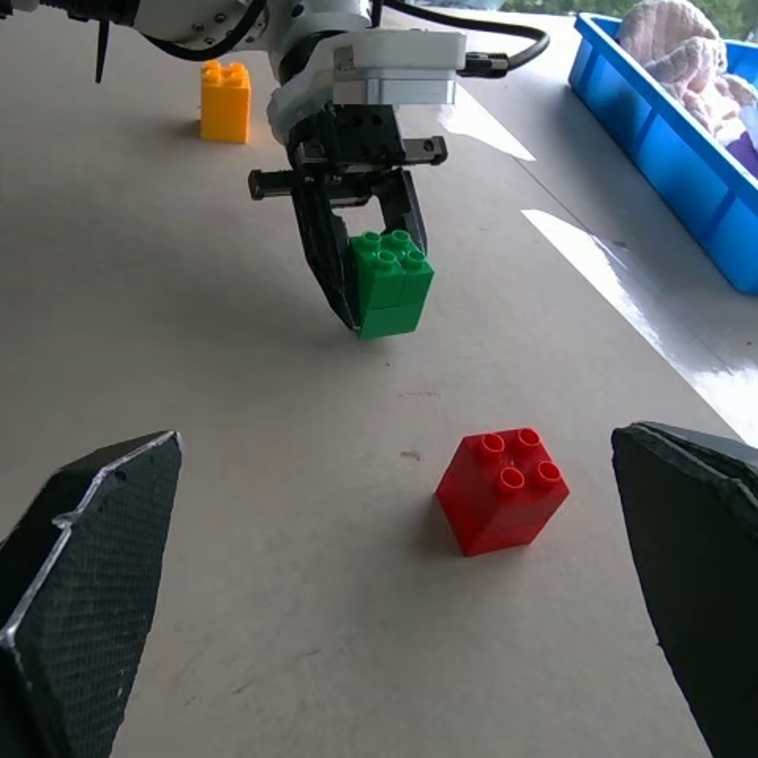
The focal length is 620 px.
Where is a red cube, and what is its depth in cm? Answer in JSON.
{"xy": [501, 490], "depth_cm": 20.8}
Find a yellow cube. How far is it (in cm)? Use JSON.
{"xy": [223, 82], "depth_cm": 37.1}
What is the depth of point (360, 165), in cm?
27.3
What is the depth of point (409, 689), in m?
0.194
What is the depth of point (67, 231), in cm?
31.3
